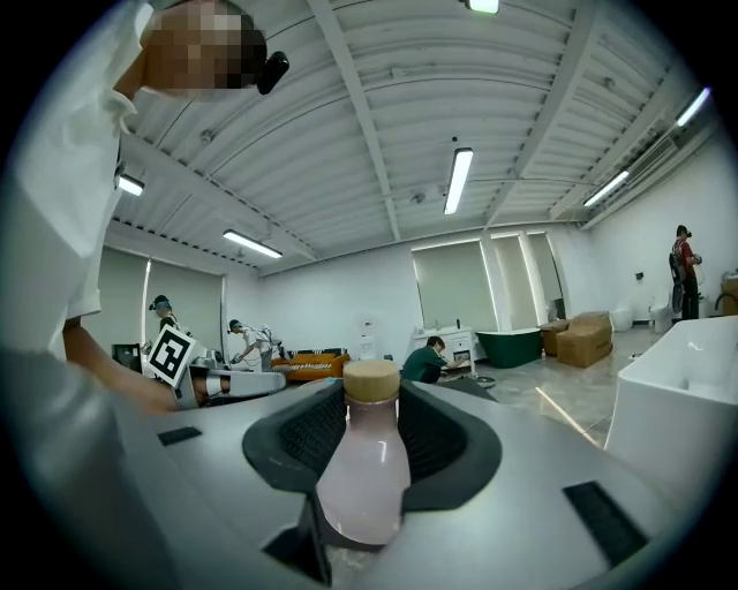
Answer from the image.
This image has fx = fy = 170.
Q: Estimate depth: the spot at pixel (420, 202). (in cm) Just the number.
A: 208
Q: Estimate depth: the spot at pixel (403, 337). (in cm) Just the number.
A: 354
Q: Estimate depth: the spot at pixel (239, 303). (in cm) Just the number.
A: 370
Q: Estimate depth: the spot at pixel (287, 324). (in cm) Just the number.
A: 409
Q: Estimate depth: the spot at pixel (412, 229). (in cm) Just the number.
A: 348
